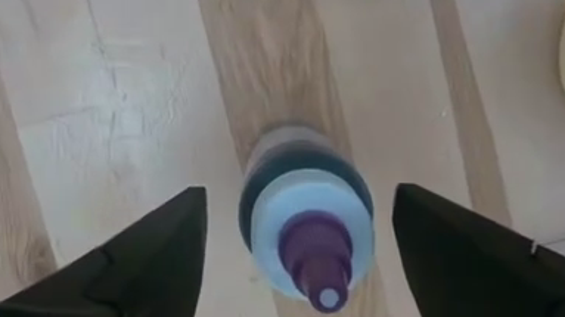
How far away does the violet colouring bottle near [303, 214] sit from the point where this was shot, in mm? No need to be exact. around 101 mm
